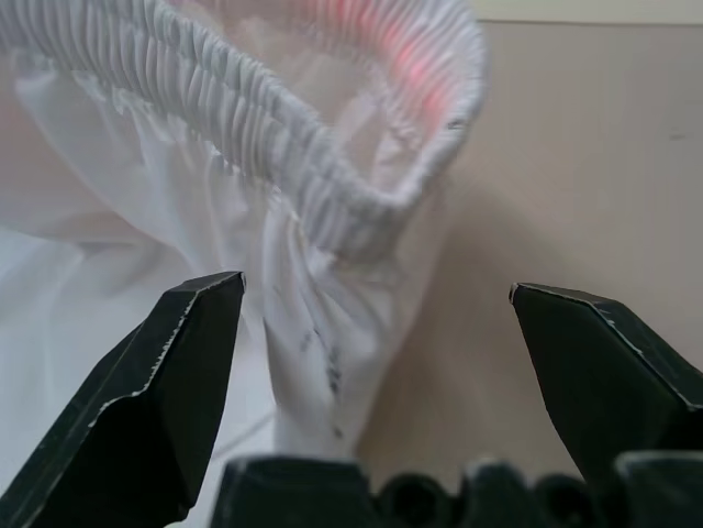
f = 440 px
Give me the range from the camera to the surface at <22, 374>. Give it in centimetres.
~17.1 centimetres
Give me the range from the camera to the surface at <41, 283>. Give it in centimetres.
~18.8 centimetres
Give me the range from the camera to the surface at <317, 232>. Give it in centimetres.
~8.1 centimetres
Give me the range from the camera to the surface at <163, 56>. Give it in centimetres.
~9.8 centimetres
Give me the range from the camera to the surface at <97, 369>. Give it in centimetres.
~6.2 centimetres
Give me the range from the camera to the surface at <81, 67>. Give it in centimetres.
~11.4 centimetres
